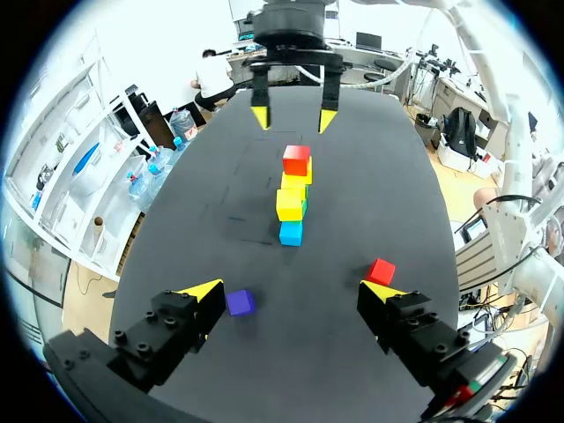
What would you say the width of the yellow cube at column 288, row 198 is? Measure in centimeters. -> roughly 3.1 centimeters
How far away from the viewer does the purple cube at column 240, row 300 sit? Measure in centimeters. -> roughly 22.4 centimeters
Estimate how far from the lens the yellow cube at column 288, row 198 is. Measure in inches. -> roughly 8.9 inches
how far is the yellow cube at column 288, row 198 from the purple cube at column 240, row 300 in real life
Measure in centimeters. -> roughly 14.9 centimeters
